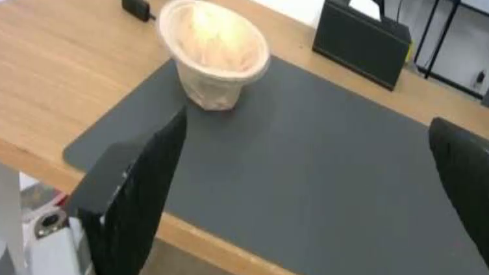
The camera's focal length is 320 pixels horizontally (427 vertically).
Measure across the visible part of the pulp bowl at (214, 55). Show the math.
Real span ~ 15.4 cm
Edge pixels: (161, 9), (247, 84)
Apparent span = sqrt((247 - 161)**2 + (84 - 9)**2) = 114 px
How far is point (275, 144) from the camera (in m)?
0.418
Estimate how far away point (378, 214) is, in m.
0.384
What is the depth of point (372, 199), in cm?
40.0
